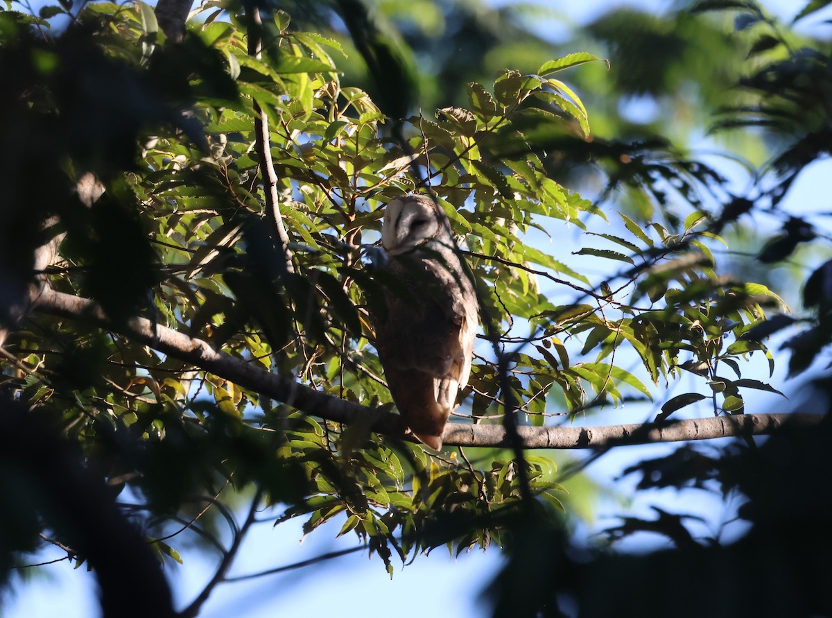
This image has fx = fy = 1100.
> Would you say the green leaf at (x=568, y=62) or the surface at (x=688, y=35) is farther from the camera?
The green leaf at (x=568, y=62).
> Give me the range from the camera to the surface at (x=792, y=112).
About 1138 mm.
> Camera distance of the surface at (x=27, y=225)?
About 1119 mm.
